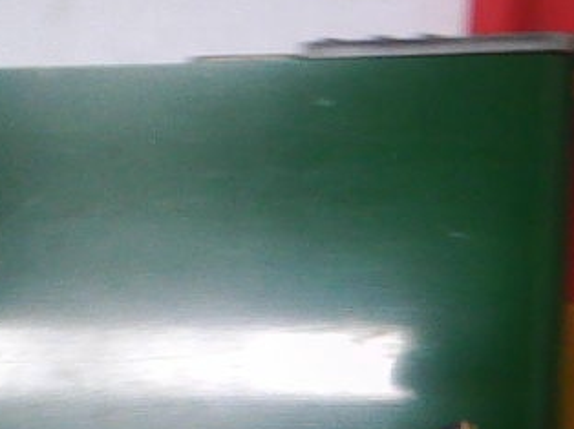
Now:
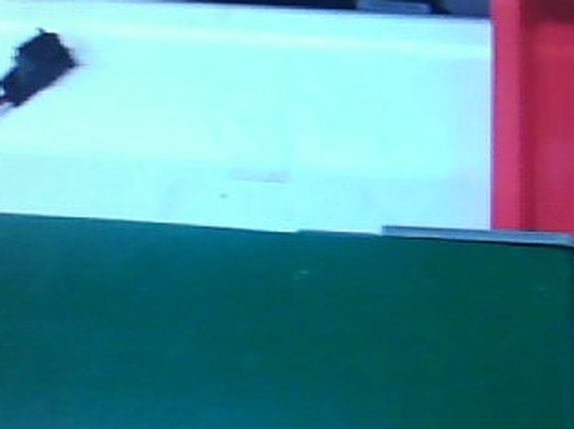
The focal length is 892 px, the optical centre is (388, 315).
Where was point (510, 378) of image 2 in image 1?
[486, 244]
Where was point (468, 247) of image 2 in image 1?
[427, 62]
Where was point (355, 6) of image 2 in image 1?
out of view
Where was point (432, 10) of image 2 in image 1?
out of view
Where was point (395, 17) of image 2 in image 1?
out of view
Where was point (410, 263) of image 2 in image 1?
[351, 93]
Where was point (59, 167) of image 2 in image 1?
out of view
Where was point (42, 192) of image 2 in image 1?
out of view
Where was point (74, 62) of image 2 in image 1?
out of view
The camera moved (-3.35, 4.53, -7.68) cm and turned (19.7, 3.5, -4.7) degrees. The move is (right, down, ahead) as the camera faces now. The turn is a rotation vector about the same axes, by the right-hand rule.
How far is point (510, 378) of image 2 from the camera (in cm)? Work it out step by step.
Match in image 1: (486, 244)
Lens distortion: small
Without the rotation = (486, 244) rotated by (-19.7, -3.5, 4.7) degrees = (426, 562)
Disparity in y = 562 - 378 = 184 px
Pixels from centre = 562 - 315 = 247 px
Depth = (focal length · move down - pixels from centre · move ahead) / disparity = (892 · 4.53 - 247 · (-7.68)) / 184 = (4040.76 - (-1896.96)) / 184 = 5937.72 / 184 = 32.3 cm
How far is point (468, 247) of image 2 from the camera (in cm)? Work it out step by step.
Match in image 1: (427, 62)
Lens distortion: small
Without the rotation = (427, 62) rotated by (-19.7, -3.5, 4.7) degrees = (379, 377)
Disparity in y = 377 - 247 = 130 px
Pixels from centre = 377 - 315 = 62 px
Depth = (focal length · move down - pixels from centre · move ahead) / disparity = (892 · 4.53 - 62 · (-7.68)) / 130 = (4040.76 - (-476.16)) / 130 = 4516.92 / 130 = 34.7 cm
